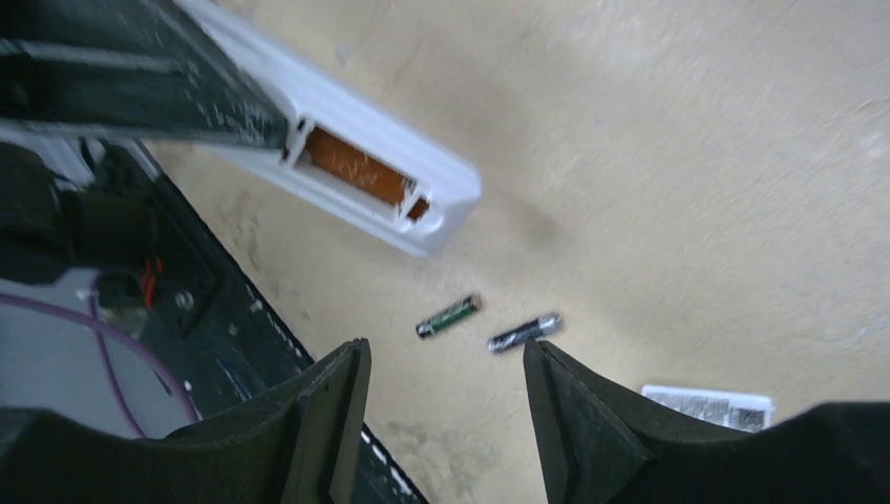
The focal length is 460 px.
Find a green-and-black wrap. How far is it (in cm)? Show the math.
Pixel: (449, 315)
Opposite edges: (417, 334), (481, 298)
Apparent span = √((481 - 417)² + (334 - 298)²) = 73 px
Real span ≈ 4.5 cm
Depth = focal length × real span / apparent span = 460 × 4.5 / 73 = 28.4 cm
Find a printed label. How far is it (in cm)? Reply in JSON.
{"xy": [708, 406], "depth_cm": 21.5}
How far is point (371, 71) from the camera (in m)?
0.309
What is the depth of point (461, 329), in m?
0.276
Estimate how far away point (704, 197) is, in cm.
22.2
